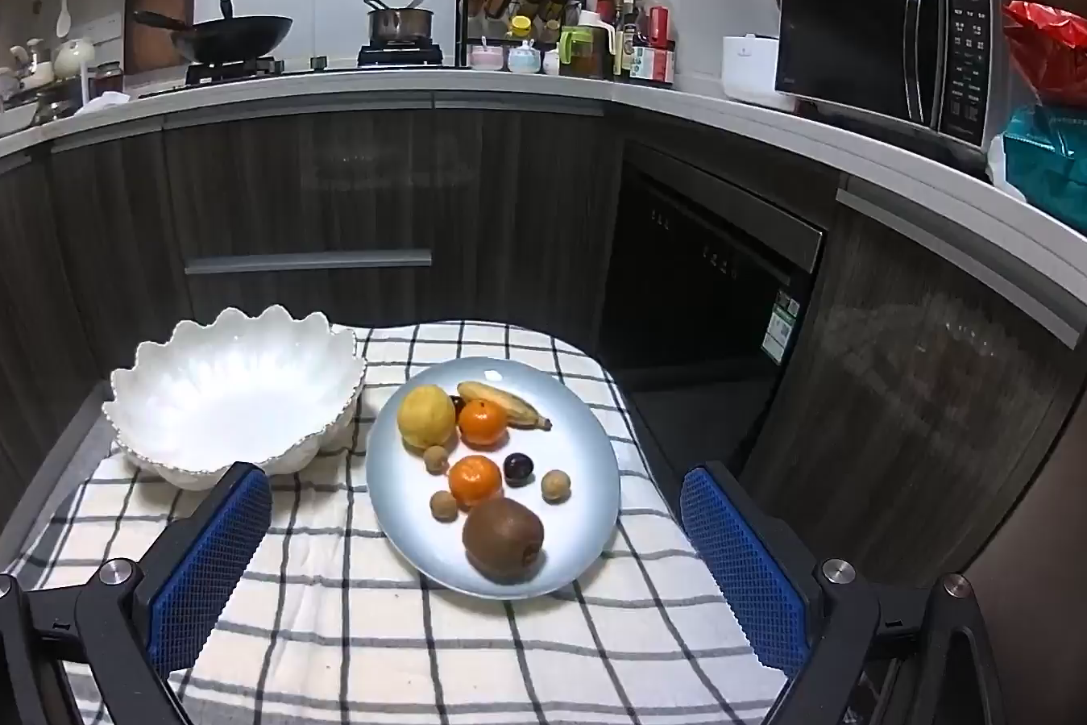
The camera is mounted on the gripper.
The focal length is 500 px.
Does the width of the lemon exceed 8 cm?
No.

distance from camera to the kiwi? Roughly is fine.
Approx. 34 cm.

Pick the nearer of the banana and the checked cloth.
The checked cloth.

Depth of the lemon from the viewer? Roughly is fine.
Approx. 45 cm.

